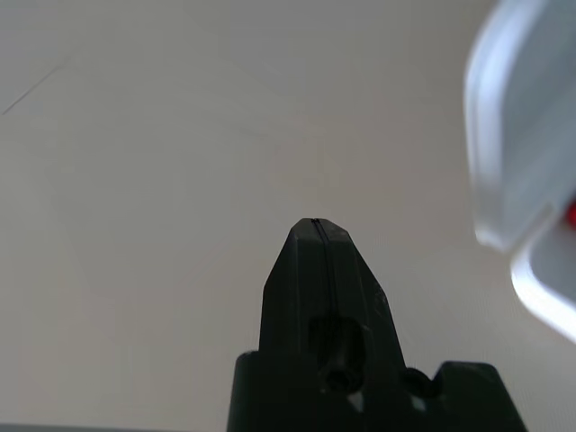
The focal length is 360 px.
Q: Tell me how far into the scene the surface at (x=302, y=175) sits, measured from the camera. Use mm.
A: 184mm.
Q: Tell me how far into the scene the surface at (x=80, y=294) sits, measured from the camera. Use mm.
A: 203mm.
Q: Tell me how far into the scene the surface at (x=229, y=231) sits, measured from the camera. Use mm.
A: 185mm.
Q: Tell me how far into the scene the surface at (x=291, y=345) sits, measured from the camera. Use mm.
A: 66mm.
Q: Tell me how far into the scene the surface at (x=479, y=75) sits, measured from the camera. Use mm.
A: 173mm.
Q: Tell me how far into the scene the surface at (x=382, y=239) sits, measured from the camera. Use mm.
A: 153mm.
